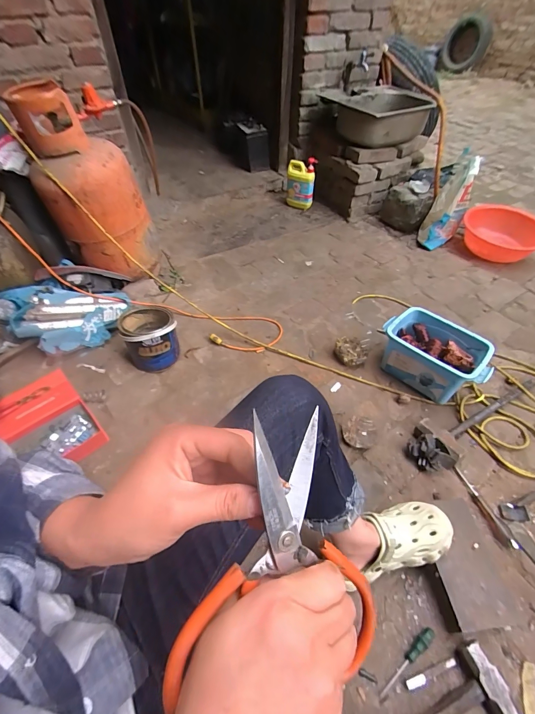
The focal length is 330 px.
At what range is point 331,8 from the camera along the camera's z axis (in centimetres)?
132.1

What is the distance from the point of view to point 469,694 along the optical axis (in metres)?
0.521

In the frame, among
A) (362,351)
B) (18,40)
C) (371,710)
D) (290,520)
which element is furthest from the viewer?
(18,40)

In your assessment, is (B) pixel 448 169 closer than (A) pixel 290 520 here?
No

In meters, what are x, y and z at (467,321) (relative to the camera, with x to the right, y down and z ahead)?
(0.692, -0.121, 1.128)

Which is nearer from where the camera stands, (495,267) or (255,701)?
(255,701)

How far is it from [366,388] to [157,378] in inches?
25.70

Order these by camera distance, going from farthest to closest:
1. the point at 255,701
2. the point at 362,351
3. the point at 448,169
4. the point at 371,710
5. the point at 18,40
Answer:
1. the point at 448,169
2. the point at 18,40
3. the point at 362,351
4. the point at 371,710
5. the point at 255,701

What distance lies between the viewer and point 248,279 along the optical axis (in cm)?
138.4

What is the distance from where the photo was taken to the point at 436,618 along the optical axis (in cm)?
61.0

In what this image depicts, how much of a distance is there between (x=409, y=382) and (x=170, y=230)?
1388 millimetres

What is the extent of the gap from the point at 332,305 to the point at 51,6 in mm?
1379

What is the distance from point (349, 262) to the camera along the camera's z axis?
141.4 cm

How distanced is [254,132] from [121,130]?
69.5cm

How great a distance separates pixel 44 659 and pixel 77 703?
5.3 cm

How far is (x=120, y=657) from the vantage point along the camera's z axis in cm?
27.0

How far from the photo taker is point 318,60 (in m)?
1.418

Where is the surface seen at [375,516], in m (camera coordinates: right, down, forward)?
(0.213, 0.313, 0.642)

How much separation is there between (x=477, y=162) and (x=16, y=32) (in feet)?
5.365

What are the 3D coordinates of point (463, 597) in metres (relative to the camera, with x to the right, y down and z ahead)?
(0.354, 0.434, 0.590)

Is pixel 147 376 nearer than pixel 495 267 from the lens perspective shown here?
Yes

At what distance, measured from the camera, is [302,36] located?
4.924ft

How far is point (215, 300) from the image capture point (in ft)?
4.229
